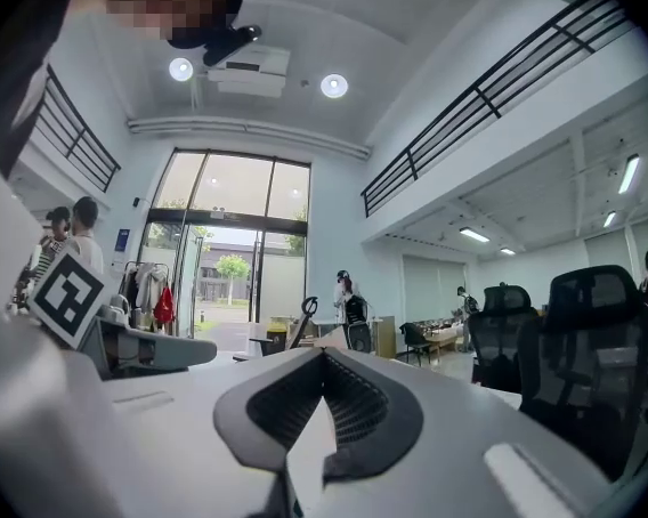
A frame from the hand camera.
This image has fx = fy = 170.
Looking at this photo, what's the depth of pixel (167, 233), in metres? 2.80 metres
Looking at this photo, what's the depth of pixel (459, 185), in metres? 1.58 metres
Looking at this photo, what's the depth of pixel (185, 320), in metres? 2.82 metres
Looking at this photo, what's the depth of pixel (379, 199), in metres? 3.42 metres
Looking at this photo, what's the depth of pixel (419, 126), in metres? 2.26 metres
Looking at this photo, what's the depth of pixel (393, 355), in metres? 3.21 metres
